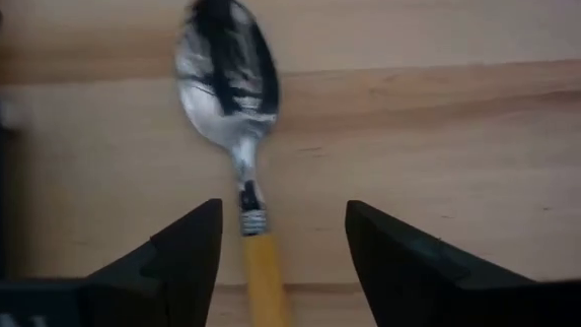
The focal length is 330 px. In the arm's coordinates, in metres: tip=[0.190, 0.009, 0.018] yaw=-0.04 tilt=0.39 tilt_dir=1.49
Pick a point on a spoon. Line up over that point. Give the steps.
Spoon: pixel (231, 75)
Where the gripper would land: (279, 204)
Offset right in the image ≈ -0.022 m
Offset up in the image ≈ 0.057 m
Image right, in the arm's axes = (cos(yaw), sin(yaw)) = (cos(-0.04), sin(-0.04)) = (0.999, -0.040)
Image up, in the arm's axes = (-sin(yaw), cos(yaw)) = (0.040, 0.999)
Move = offset right × image right + offset up × image up = -0.022 × (0.999, -0.040) + 0.057 × (0.040, 0.999) = (-0.020, 0.058) m
New position = tip + move = (0.190, 0.009) + (-0.020, 0.058) = (0.170, 0.067) m
Distance to move = √((-0.020)² + 0.058²) = 0.061 m
Lined up before moving (within 0.02 m)? 0.061 ≥ 0.02, so no
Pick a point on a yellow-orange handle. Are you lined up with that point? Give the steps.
Yellow-orange handle: pixel (265, 284)
Where the gripper would land: (279, 204)
Offset right in the image ≈ -0.008 m
Offset up in the image ≈ -0.036 m
Image right, in the arm's axes = (cos(yaw), sin(yaw)) = (cos(-0.04), sin(-0.04)) = (0.999, -0.040)
Image up, in the arm's axes = (-sin(yaw), cos(yaw)) = (0.040, 0.999)
Move = offset right × image right + offset up × image up = -0.008 × (0.999, -0.040) + (-0.036) × (0.040, 0.999) = (-0.009, -0.036) m
New position = tip + move = (0.190, 0.009) + (-0.009, -0.036) = (0.181, -0.027) m
Distance to move = √((-0.009)² + (-0.036)²) = 0.037 m
Lined up (within 0.02 m)? 0.037 ≥ 0.02, so no
